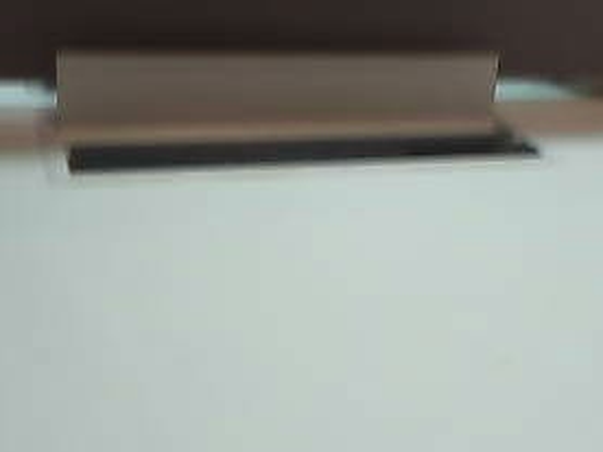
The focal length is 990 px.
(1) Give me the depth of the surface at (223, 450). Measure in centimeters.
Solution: About 43.3cm.
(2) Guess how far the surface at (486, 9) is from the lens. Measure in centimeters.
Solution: That's 86.8cm.
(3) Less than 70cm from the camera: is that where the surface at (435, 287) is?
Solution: Yes
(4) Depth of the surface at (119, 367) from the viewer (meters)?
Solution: Approximately 0.485m.
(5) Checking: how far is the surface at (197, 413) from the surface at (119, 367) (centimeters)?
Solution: ~5.2cm
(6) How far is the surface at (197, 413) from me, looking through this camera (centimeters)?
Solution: Estimated at 45.6cm.
